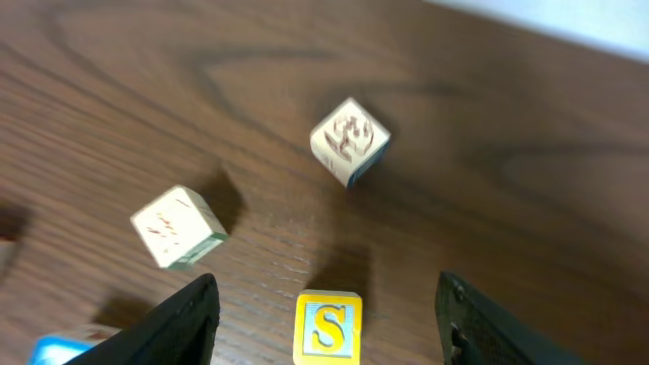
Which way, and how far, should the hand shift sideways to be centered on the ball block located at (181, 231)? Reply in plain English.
0.069m to the left to line up with the ball block located at (181, 231).

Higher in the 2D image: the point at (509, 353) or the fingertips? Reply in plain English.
In the 2D image, the fingertips appear higher than the point at (509, 353).

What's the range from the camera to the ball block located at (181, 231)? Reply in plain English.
About 0.159m.

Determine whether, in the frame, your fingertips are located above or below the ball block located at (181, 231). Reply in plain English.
In the frame, the fingertips are below the ball block located at (181, 231).

